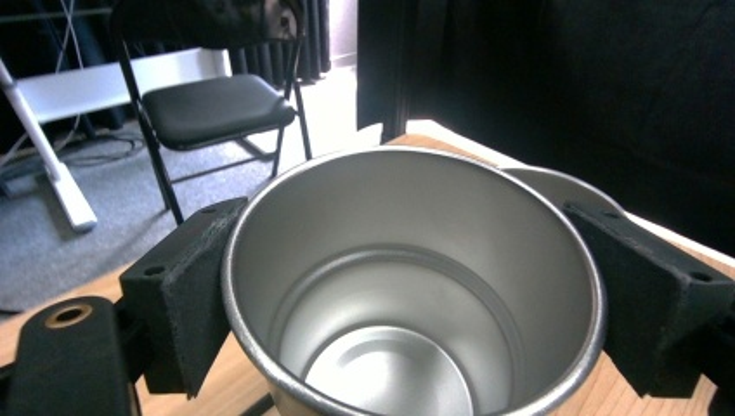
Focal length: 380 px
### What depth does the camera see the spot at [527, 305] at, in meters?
about 0.096 m

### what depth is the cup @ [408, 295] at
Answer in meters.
about 0.126 m

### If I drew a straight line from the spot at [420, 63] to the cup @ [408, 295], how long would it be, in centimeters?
about 140.7 cm

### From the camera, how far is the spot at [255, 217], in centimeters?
about 8.7 cm

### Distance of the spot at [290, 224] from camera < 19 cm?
yes

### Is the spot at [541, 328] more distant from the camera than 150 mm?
no

